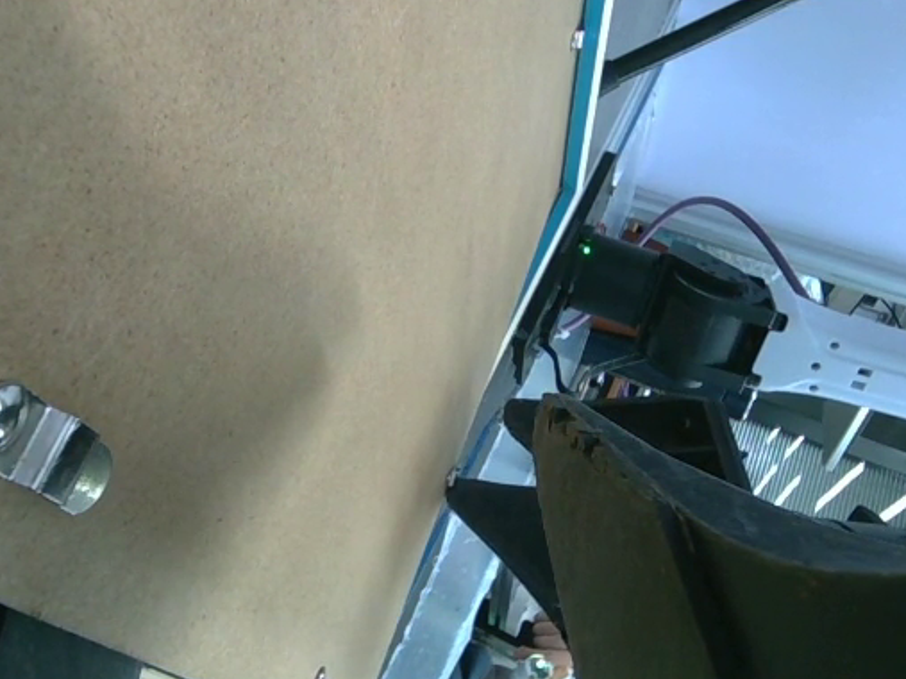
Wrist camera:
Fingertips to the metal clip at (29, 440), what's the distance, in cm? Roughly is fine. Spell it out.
Eight centimetres.
